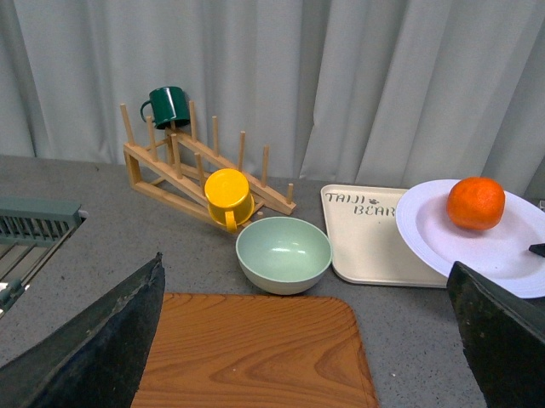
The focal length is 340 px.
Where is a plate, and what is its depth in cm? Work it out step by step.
Pixel: (496, 251)
Edge pixels: (397, 212), (527, 248)
Size in pixels = sqrt((527 - 397)^2 + (248 - 212)^2) = 135 px
Physical size: about 19.4 cm
Distance from the camera = focal length * physical size / size in pixels = 340 * 19.4 / 135 = 48.9 cm
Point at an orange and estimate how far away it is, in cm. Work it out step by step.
Pixel: (475, 201)
Edge pixels: (475, 177), (475, 229)
Size in pixels = 229 - 177 = 52 px
Physical size: about 8.0 cm
Distance from the camera = focal length * physical size / size in pixels = 340 * 8.0 / 52 = 52.3 cm
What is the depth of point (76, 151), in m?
0.764
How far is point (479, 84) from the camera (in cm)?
62.7
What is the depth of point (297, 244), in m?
0.535
